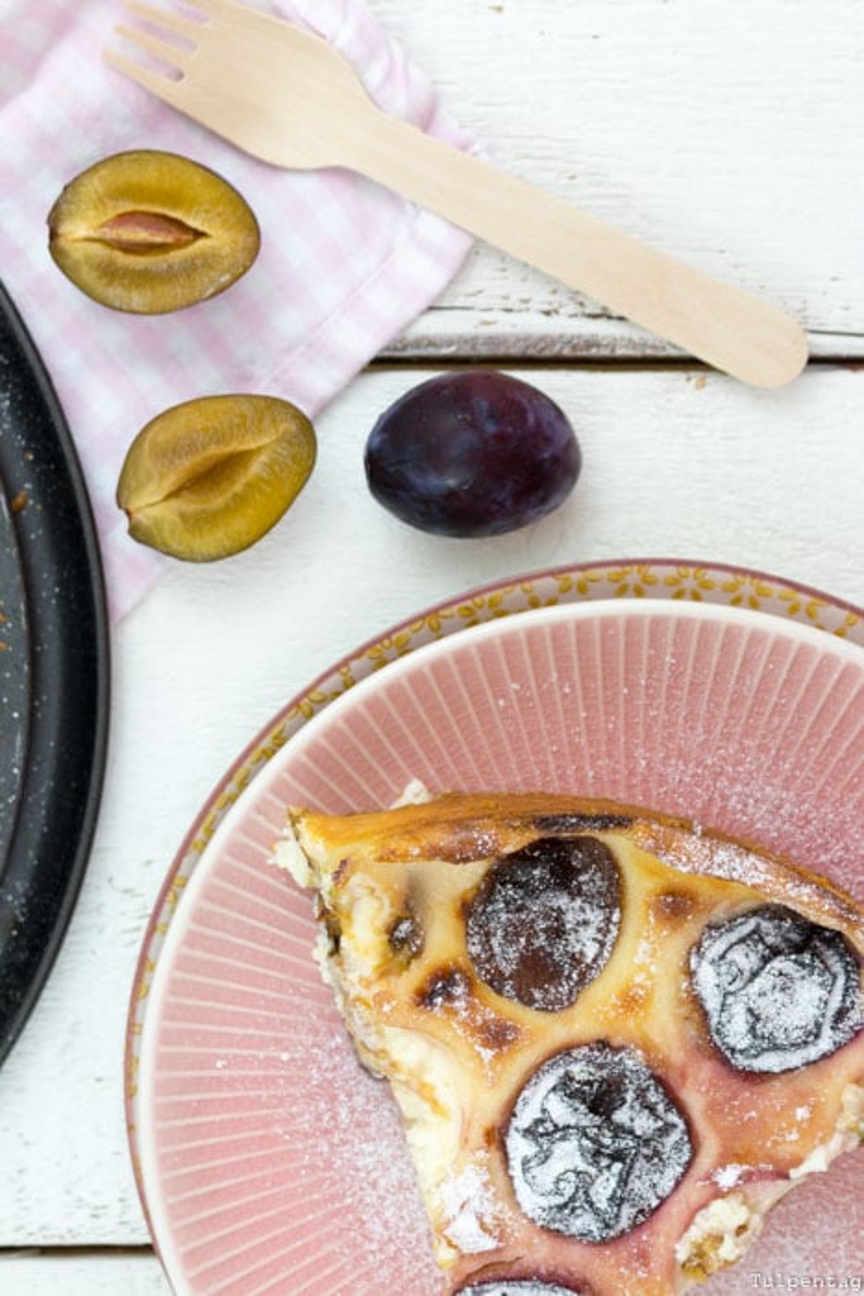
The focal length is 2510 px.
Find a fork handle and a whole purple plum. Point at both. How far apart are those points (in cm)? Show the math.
Fork handle: at (583, 254), depth ≈ 53.8 cm
Whole purple plum: at (472, 454), depth ≈ 51.2 cm
Difference in the image plane ≈ 5.1 cm
Depth difference = 53.8 - 51.2 = 2.6 cm
Distance = √(difference in the image plane² + depth difference²) = √(5.1² + 2.6²) = 5.7 cm
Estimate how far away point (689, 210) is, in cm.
54.5
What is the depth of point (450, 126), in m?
0.542
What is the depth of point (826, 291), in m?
0.545
